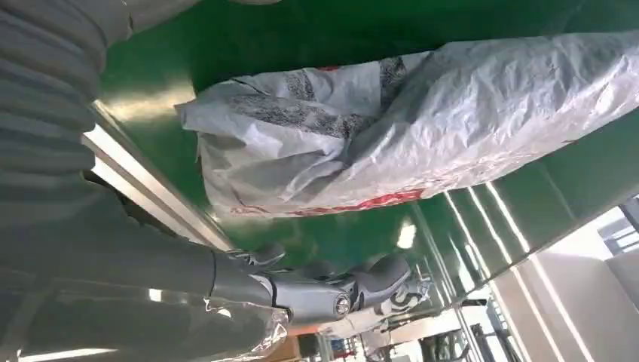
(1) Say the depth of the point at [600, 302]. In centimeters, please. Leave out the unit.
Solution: 313
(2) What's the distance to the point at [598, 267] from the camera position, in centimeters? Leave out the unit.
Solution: 329
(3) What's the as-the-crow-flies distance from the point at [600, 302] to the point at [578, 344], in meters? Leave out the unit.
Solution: 0.48
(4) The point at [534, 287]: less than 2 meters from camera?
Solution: no
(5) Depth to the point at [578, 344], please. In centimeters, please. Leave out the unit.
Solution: 299
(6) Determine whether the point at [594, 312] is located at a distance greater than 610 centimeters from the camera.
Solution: no
